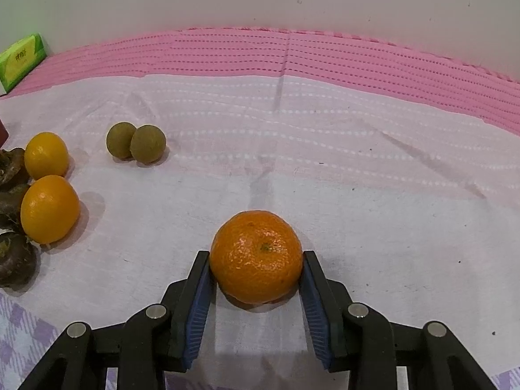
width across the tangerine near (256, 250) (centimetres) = 4
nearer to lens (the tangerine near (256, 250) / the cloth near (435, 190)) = tangerine
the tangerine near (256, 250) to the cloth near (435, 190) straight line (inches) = 5
